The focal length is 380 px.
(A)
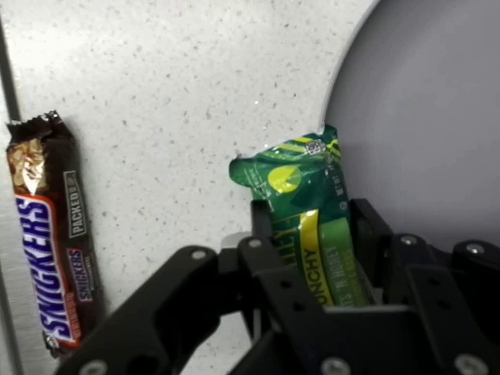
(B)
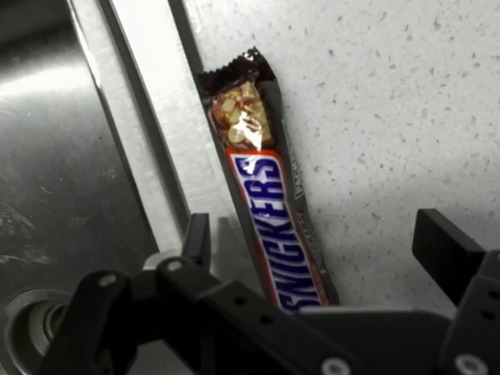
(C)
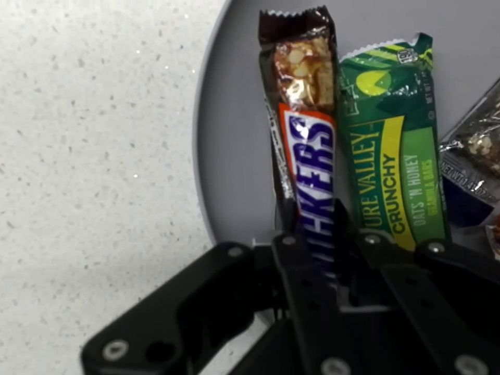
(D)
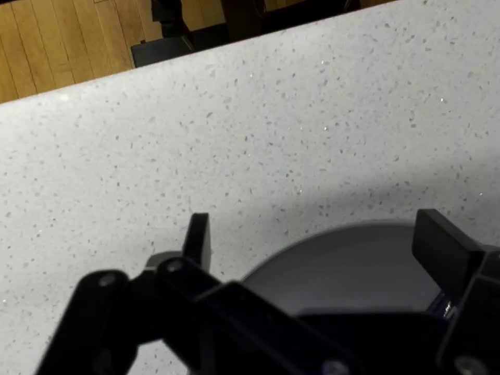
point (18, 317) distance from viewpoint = 27.3cm
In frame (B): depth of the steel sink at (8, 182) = 32.5cm
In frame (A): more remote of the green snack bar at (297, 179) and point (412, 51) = point (412, 51)
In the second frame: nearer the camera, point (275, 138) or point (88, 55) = point (275, 138)
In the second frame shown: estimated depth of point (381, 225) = 18.9cm
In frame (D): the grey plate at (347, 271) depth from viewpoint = 26.2cm
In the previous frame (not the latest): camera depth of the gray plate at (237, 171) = 18.9cm
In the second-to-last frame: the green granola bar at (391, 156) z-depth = 16.6cm
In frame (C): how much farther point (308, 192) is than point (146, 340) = 6.2cm
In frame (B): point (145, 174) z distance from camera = 19.1cm
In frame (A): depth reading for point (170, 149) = 21.6cm
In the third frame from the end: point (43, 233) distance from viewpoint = 33.3cm
